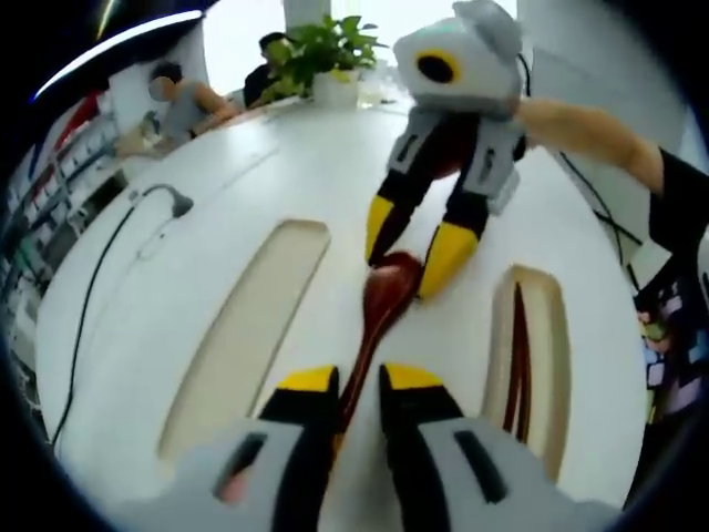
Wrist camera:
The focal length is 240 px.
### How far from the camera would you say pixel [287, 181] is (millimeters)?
273

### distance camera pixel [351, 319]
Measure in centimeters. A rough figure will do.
14

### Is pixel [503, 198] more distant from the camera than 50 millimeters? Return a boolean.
true

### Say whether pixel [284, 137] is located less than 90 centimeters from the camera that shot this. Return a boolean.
true

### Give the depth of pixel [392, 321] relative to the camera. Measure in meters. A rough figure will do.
0.13

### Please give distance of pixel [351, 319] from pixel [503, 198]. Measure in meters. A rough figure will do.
0.12

